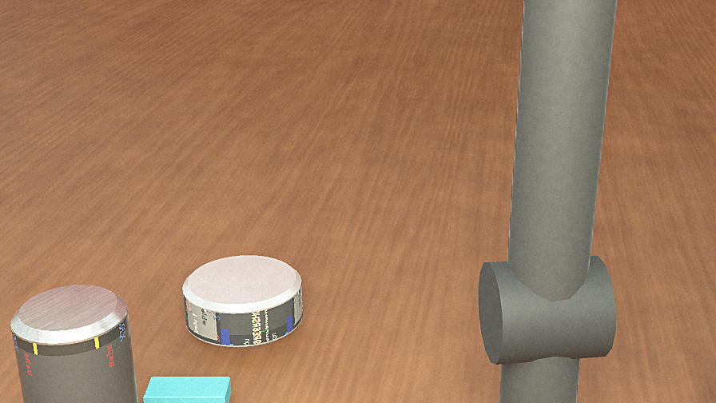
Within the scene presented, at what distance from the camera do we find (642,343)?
26.95 inches

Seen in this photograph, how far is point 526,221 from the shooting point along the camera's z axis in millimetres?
465

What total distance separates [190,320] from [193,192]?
282 millimetres

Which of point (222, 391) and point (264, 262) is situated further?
point (264, 262)

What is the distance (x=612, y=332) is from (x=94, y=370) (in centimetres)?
24.7

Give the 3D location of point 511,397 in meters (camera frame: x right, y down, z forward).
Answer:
(0.079, 0.101, 0.508)

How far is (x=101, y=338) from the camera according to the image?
449mm

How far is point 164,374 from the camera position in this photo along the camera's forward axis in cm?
65.5

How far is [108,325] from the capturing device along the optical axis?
45.2 cm

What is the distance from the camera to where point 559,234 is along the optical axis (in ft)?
1.510

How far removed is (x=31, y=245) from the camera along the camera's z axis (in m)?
0.847

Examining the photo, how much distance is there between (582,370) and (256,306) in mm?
222

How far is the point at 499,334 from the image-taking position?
1.571 feet

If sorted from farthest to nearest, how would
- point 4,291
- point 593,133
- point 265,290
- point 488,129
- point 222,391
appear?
point 488,129, point 4,291, point 265,290, point 222,391, point 593,133

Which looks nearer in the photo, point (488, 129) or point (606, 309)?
point (606, 309)

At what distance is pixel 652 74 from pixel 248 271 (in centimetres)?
80.5

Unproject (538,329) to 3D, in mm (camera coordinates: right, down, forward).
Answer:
(87, 61, 475)
